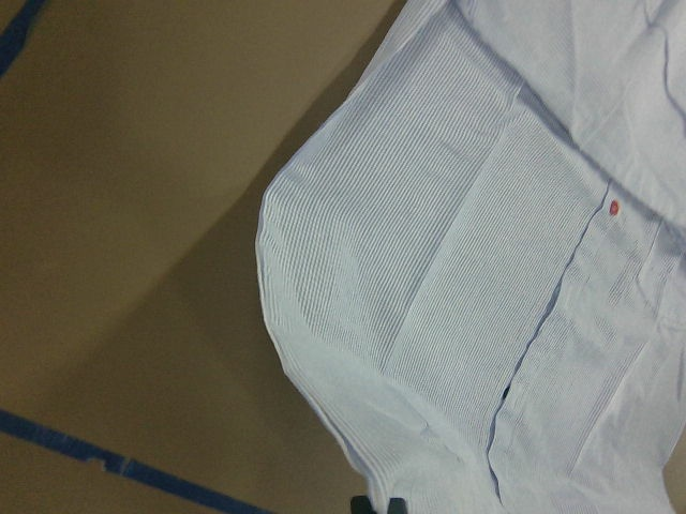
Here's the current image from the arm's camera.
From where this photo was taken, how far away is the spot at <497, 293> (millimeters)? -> roughly 385 millimeters
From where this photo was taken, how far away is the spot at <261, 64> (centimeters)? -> roughly 29.7 centimeters
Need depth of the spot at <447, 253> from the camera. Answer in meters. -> roughly 0.358 meters
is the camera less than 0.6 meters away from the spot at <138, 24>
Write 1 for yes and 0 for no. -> 1
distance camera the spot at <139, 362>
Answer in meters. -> roughly 0.282 meters
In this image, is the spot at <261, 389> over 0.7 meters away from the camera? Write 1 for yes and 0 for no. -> 0
